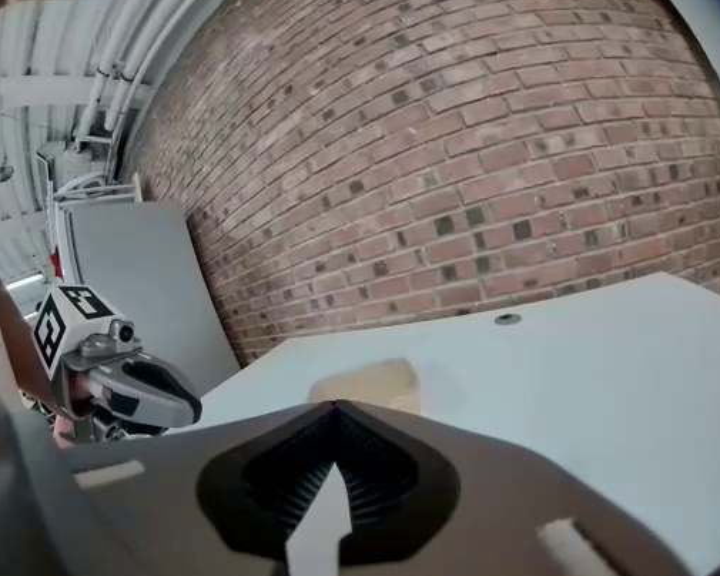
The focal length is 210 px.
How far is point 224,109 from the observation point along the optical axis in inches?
25.07

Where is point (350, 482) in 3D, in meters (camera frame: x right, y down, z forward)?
(-0.003, 0.093, 0.081)

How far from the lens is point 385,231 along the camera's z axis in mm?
564

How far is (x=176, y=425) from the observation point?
0.404ft

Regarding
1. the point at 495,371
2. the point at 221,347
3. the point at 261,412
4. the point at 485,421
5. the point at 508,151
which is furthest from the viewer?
the point at 221,347

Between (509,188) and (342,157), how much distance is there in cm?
42.8

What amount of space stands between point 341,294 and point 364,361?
0.254 m

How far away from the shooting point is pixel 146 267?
0.604 meters

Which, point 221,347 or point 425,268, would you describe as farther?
point 221,347

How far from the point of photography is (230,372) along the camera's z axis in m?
0.841

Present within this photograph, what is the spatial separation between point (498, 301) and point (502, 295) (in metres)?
0.018

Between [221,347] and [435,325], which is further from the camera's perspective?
[221,347]

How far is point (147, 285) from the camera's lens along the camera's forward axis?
1.963ft

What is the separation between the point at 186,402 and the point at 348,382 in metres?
0.253

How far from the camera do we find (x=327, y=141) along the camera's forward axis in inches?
21.60

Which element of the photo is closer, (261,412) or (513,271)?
(261,412)

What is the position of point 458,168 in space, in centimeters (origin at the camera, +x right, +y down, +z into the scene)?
(23.5, -28.1, 45.8)

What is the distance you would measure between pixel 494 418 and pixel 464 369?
11.5 centimetres

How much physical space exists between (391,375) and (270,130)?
0.803m

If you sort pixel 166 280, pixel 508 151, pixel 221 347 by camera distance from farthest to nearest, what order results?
pixel 221 347 → pixel 166 280 → pixel 508 151

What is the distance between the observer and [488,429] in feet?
0.660

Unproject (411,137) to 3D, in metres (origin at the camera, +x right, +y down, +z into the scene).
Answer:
(0.132, -0.371, 0.473)

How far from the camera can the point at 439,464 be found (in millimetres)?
51
